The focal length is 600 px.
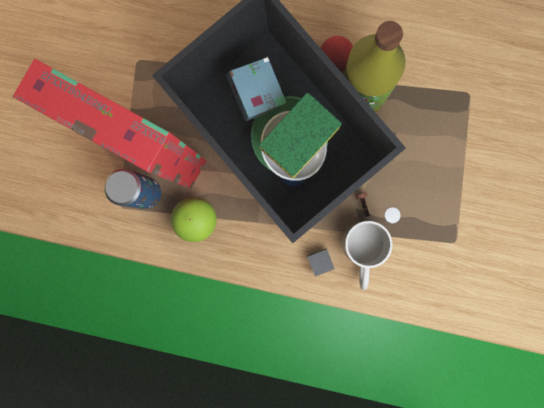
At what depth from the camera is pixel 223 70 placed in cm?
98.9

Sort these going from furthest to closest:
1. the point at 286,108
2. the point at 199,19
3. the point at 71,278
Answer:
the point at 71,278, the point at 199,19, the point at 286,108

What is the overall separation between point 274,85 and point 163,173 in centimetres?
22.0

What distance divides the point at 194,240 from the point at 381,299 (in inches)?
12.39

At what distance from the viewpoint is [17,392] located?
3.708 ft

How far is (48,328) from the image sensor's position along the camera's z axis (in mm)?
1649

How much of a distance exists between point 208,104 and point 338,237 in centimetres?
30.5

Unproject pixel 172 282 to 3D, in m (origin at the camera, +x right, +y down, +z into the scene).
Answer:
(-0.275, 0.219, 1.672)

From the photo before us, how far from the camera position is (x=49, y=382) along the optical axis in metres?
1.221

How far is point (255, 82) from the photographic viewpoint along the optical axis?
869 millimetres

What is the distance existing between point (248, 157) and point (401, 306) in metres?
0.346

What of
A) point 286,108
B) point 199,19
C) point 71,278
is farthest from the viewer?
point 71,278

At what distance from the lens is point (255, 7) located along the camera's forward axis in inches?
33.64

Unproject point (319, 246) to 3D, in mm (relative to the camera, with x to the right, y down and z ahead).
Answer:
(77, 69, 973)

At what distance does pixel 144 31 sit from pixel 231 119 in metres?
0.208

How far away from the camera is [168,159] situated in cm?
76.4

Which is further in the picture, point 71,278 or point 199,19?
point 71,278

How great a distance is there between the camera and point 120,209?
991 millimetres

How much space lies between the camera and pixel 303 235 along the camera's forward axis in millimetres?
975

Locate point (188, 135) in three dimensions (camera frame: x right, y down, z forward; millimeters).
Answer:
(-138, -113, 991)

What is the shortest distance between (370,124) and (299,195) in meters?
0.191
